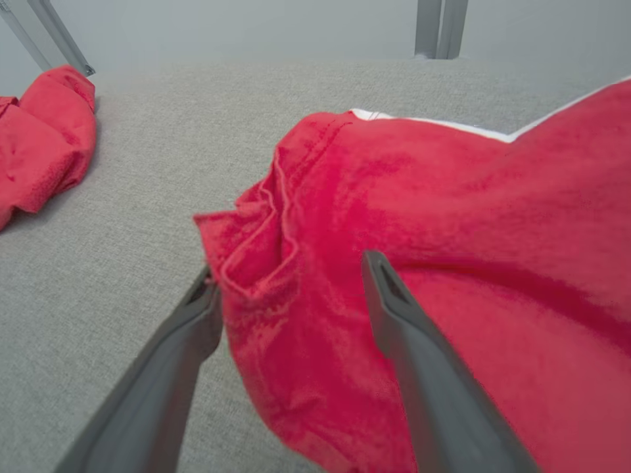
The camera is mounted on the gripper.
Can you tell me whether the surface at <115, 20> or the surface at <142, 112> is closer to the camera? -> The surface at <142, 112>
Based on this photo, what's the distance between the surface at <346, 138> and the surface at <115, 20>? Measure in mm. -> About 976 mm
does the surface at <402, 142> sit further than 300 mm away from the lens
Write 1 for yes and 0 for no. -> 0
